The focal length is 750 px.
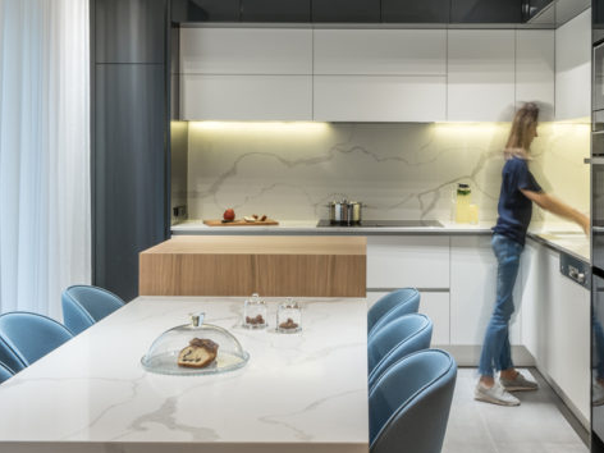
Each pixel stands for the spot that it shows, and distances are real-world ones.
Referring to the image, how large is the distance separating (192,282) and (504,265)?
2.29 m

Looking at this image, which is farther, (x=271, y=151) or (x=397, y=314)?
(x=271, y=151)

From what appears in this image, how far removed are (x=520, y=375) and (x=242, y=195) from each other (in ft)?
7.02

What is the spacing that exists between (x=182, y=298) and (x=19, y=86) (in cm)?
151

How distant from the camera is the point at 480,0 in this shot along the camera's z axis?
4.54m

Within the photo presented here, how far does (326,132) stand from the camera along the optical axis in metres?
5.12

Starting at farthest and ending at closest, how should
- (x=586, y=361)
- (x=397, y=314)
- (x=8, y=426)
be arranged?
(x=586, y=361) > (x=397, y=314) > (x=8, y=426)

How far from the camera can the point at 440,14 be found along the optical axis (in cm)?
456

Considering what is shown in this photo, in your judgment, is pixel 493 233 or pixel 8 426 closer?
pixel 8 426

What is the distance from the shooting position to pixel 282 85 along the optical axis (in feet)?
15.4

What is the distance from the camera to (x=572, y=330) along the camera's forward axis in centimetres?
361

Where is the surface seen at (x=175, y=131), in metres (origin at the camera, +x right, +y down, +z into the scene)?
(-0.81, -0.61, 4.76)

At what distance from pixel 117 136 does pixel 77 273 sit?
873 mm

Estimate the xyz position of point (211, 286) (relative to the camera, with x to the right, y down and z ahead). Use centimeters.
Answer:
(-32, 21, 262)

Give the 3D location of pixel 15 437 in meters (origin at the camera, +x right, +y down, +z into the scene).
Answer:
(-0.47, 0.35, 1.25)

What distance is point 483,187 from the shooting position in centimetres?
510

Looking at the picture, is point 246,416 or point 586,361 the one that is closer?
point 246,416

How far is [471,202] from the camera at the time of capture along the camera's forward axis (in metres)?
5.10

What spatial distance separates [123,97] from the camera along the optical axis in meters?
4.54

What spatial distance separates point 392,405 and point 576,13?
308 centimetres

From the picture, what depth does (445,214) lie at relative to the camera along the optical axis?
514cm

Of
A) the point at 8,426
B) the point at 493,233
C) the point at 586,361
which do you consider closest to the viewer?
the point at 8,426

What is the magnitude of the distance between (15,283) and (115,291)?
1.24 meters
